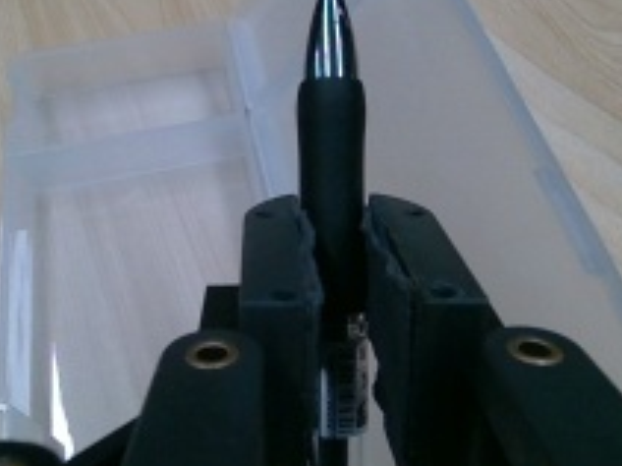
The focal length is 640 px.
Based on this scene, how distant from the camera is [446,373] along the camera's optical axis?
2.99 inches

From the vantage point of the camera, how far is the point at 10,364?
16.7 cm

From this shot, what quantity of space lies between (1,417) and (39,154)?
0.08m

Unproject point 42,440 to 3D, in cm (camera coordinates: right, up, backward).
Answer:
(-6.6, -5.1, -15.7)

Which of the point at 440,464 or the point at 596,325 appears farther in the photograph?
the point at 596,325

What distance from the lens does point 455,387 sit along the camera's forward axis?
7.7 centimetres

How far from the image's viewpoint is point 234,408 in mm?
61

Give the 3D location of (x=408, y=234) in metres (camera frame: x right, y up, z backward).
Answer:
(0.013, 0.000, -0.089)

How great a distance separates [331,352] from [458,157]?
11.9 cm

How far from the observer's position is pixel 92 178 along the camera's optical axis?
0.20 metres

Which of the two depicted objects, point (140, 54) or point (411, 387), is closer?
point (411, 387)

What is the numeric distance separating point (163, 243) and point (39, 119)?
0.222ft

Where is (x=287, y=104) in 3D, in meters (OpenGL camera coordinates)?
(-0.008, 0.043, -0.212)

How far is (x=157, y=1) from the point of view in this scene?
24.0 centimetres

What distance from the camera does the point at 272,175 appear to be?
0.649 feet

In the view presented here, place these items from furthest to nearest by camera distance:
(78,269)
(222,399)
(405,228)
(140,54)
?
(140,54), (78,269), (405,228), (222,399)

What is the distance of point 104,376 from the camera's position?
165 mm

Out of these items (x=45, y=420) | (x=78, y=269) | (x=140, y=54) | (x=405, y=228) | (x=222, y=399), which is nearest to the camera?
(x=222, y=399)

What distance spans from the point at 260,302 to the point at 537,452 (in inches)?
1.25

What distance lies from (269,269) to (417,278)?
0.02 metres

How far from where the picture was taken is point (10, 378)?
0.541 feet

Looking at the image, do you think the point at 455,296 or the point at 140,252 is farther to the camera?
the point at 140,252

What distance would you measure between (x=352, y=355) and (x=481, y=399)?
2.7 cm
